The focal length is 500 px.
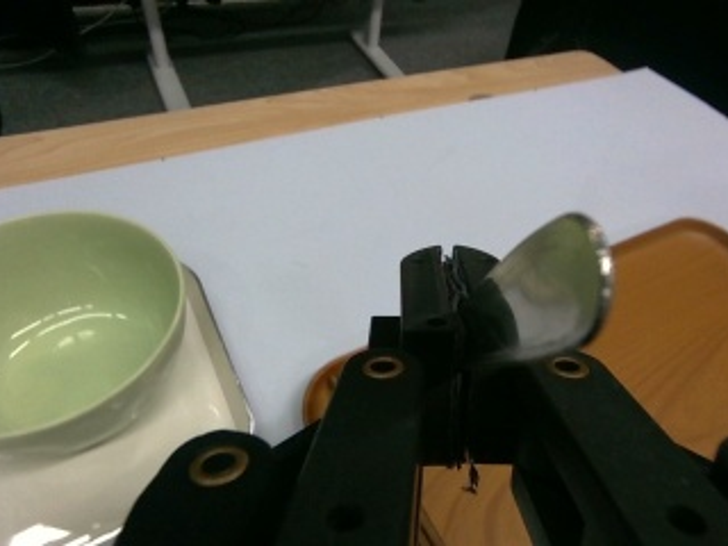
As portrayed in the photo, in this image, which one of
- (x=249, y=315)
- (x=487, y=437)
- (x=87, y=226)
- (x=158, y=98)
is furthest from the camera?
(x=158, y=98)

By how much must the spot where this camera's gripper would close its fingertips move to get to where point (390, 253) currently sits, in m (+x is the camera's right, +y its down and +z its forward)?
(0.001, -0.021, 0.244)

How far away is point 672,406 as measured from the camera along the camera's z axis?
28.7 cm

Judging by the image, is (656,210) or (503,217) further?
(656,210)

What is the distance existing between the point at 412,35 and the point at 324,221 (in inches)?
74.39

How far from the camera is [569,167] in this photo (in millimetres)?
449

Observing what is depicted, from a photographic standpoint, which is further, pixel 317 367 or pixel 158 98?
pixel 158 98

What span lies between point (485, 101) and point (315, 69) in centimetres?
136.6

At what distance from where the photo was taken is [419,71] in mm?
1802

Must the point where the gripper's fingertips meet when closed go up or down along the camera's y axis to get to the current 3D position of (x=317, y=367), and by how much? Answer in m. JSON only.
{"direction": "down", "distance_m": 0.047}

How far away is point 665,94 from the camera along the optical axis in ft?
1.891

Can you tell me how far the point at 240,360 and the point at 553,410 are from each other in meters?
0.248

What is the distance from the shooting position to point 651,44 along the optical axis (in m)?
1.132

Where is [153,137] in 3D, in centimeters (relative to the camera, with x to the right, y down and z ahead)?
(-18.5, -12.0, 45.1)

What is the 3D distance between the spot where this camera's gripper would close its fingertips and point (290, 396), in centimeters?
18.5

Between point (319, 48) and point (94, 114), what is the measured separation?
80.9 cm

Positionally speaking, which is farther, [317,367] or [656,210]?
[656,210]

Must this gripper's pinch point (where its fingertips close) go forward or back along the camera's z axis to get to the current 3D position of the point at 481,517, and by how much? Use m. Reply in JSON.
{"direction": "forward", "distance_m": 0.125}

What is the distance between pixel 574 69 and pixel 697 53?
59.4cm

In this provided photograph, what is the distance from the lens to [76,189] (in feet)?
1.215

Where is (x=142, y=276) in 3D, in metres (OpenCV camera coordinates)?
(-0.119, 0.002, 0.276)

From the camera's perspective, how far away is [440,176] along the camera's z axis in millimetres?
422

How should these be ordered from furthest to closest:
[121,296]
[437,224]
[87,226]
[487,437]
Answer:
1. [437,224]
2. [121,296]
3. [87,226]
4. [487,437]

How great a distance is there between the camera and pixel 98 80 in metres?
1.577

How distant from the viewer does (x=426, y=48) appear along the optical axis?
1.930 m

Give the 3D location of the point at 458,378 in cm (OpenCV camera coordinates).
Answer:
(1.6, 1.8, 8.3)
